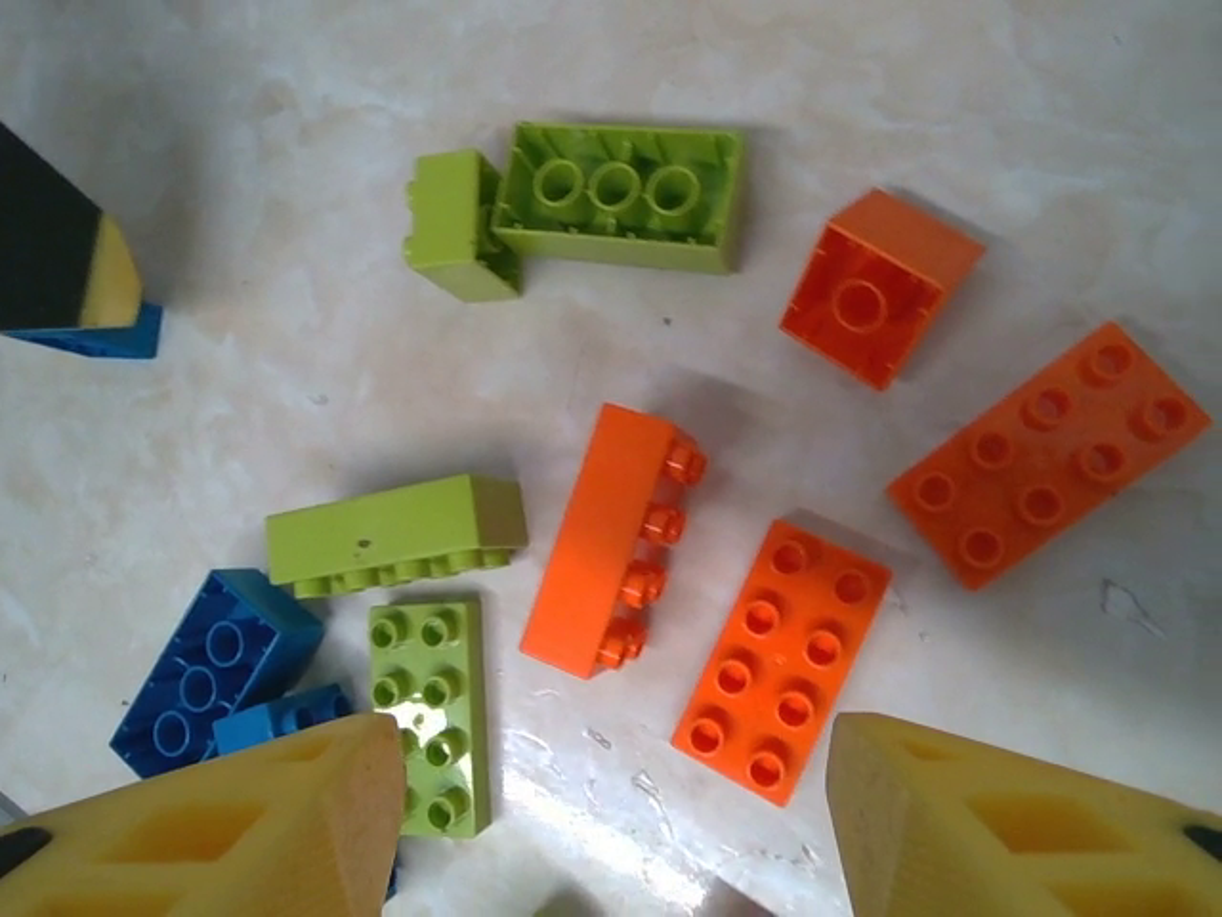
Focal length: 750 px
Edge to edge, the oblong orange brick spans 31 mm.
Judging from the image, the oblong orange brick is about 62 mm long.
